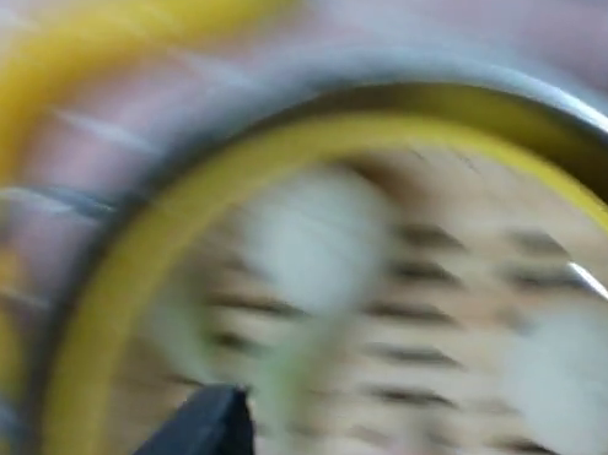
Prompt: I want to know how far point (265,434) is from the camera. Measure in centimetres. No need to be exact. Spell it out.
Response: thirty-seven centimetres

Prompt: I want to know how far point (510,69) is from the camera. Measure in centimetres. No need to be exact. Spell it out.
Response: thirty-seven centimetres

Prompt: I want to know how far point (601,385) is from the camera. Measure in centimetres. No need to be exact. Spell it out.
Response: thirty-two centimetres

